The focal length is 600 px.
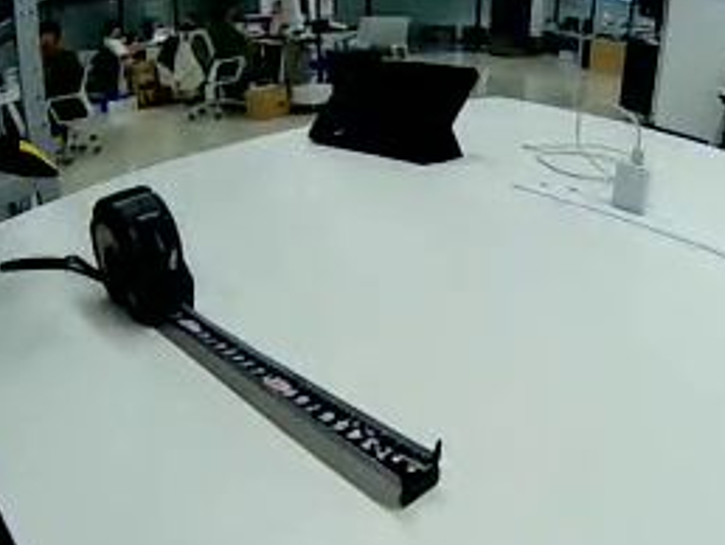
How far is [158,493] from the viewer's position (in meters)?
0.254

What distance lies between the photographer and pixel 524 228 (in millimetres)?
554

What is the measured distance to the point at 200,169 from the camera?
0.773 meters

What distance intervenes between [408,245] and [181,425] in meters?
0.273

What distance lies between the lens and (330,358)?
35.5cm

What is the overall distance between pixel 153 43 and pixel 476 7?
3.347m

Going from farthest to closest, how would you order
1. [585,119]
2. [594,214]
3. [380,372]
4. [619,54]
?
[619,54], [585,119], [594,214], [380,372]

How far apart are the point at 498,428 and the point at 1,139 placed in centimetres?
45.8

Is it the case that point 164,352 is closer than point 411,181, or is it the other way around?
point 164,352

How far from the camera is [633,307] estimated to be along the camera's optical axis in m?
0.412

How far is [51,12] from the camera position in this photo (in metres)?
5.349

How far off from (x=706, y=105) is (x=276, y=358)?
545.4 centimetres

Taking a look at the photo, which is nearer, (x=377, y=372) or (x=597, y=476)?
(x=597, y=476)

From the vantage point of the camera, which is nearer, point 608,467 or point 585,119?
point 608,467

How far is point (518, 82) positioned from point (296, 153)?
481.9 centimetres

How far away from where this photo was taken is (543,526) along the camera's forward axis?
23.1 cm

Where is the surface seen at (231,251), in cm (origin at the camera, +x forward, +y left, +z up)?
(51.1, 11.3, 2.1)

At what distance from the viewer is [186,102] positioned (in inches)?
199.87

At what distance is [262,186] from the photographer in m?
0.683

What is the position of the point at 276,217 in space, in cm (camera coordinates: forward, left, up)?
(58.5, 8.4, 5.5)

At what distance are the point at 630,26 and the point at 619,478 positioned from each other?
618.2 cm

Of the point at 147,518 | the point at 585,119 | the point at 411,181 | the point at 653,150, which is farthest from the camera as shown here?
the point at 585,119

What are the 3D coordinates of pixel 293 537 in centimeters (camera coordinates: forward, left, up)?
(22.9, 3.0, -10.9)
